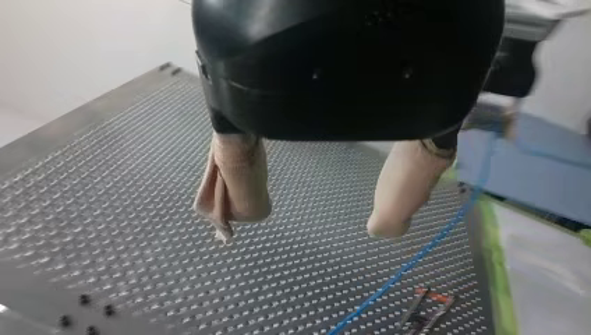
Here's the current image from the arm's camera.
<question>Depth of the green tape at (496, 278) from the viewer?
a) 39.8 centimetres b) 75.4 centimetres c) 142.8 centimetres d) 270.7 centimetres</question>
<answer>b</answer>
<question>distance camera point (166, 207)
a) 13.9 centimetres b) 29.6 centimetres c) 63.0 centimetres</question>
<answer>c</answer>
<question>depth of point (241, 285)
a) 55.5 centimetres b) 87.4 centimetres</question>
<answer>a</answer>
<question>What's the distance from my viewpoint to point (482, 150)?
a) 175.7 centimetres b) 116.9 centimetres</question>
<answer>b</answer>
<question>Please report the distance between the lens and point (535, 207).
a) 53.9 centimetres b) 102.4 centimetres</question>
<answer>b</answer>
<question>Which is at a greater distance from the camera, point (516, 258) or point (177, 313)?
a) point (177, 313) b) point (516, 258)</question>
<answer>b</answer>
<question>How far is point (482, 150) located from point (166, 207)?
a) 57.8 centimetres b) 138.0 centimetres c) 89.3 centimetres d) 37.5 centimetres</question>
<answer>c</answer>
